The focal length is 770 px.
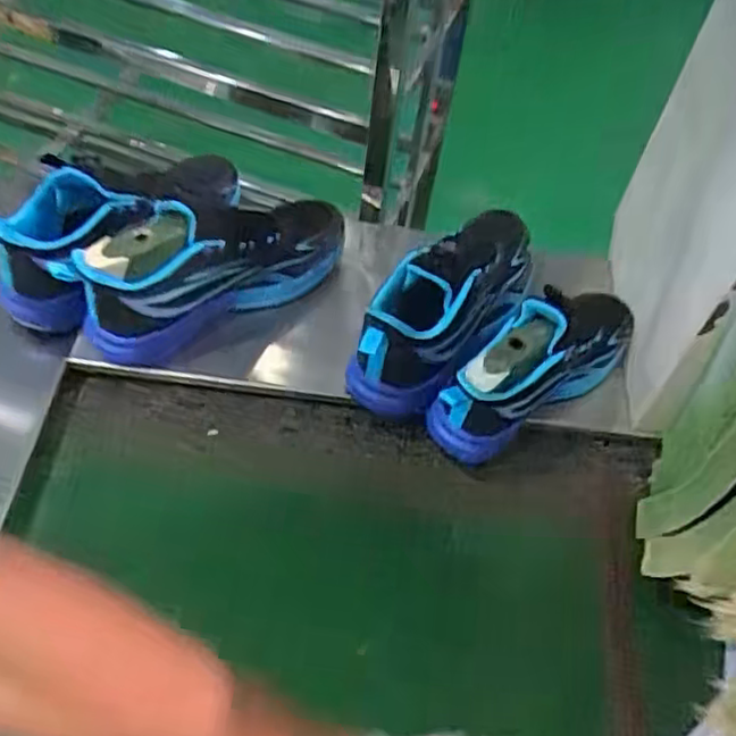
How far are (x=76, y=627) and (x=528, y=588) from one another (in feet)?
1.688

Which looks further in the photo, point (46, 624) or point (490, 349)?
point (490, 349)

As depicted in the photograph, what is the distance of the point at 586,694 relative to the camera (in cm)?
71.4

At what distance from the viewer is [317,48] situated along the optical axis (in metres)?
0.875

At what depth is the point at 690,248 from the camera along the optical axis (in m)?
0.765

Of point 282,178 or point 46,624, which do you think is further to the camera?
point 282,178

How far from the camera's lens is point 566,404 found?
2.487 ft

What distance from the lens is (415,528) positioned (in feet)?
2.470

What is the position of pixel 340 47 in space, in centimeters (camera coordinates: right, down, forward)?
(-3.1, -36.1, 86.5)

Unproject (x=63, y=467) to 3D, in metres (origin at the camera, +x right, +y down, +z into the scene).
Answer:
(-0.287, 0.094, 0.723)

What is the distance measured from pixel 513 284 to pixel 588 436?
16.9 cm

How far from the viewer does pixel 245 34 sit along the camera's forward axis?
0.880 meters

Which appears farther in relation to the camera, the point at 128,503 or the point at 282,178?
the point at 282,178

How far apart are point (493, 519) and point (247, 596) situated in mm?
252

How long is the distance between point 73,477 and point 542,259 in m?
0.537

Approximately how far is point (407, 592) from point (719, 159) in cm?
50.2

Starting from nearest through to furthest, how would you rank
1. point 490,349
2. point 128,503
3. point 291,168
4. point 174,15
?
point 490,349
point 128,503
point 174,15
point 291,168

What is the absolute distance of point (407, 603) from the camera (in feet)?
2.466

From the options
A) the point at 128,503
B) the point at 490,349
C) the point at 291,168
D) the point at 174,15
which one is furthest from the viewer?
the point at 291,168

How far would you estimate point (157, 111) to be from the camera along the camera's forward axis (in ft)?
3.755

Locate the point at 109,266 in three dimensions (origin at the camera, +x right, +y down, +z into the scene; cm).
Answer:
(-21.7, -8.5, 64.4)

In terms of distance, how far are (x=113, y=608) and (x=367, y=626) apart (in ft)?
1.466

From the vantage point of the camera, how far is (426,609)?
75.0 cm
